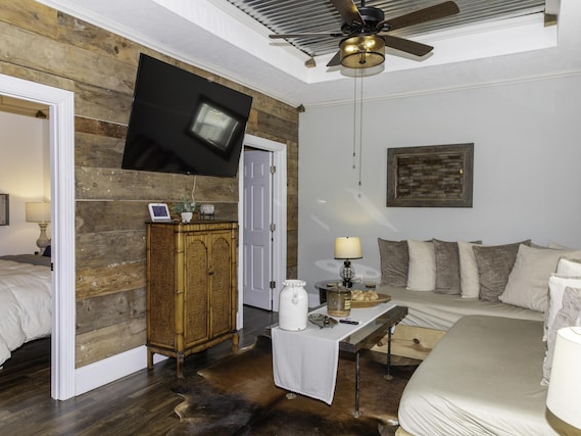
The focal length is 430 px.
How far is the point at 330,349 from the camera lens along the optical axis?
2430mm

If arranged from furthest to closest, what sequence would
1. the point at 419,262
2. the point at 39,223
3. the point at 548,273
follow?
the point at 39,223
the point at 419,262
the point at 548,273

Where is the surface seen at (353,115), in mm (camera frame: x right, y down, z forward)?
(765, -1235, 5257)

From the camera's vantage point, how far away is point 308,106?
557cm

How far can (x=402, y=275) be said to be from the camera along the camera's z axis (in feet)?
14.5

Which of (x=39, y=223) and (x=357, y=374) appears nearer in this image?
(x=357, y=374)

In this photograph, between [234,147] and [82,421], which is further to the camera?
[234,147]

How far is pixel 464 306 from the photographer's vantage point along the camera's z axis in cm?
371

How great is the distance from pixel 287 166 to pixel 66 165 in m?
2.97

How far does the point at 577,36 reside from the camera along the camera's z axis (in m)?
3.34

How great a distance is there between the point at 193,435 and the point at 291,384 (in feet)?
2.06

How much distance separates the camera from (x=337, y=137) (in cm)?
539

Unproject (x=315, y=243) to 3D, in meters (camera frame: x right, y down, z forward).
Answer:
(0.32, 0.33, 5.61)

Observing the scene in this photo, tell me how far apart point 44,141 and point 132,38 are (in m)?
4.21

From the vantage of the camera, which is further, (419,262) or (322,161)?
(322,161)

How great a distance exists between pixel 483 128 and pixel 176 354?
12.2ft

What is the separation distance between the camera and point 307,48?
14.1 feet

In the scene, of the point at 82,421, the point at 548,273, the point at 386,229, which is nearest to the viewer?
the point at 82,421

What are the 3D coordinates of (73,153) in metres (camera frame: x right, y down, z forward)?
(-1.47, -0.43, 2.92)

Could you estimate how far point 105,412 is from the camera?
9.06ft

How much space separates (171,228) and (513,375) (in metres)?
2.41

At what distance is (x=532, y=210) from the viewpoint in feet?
14.4

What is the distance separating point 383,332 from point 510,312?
51.6 inches
